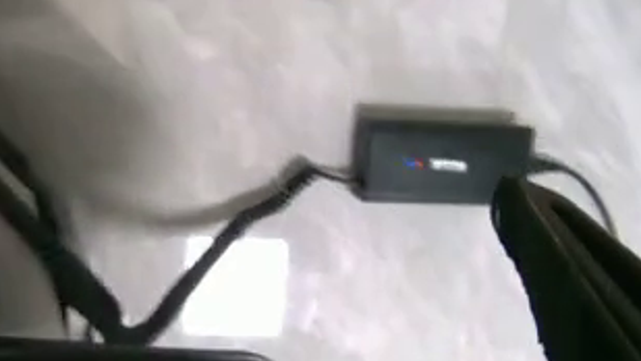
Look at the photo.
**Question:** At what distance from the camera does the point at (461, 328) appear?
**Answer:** 94.2 centimetres.

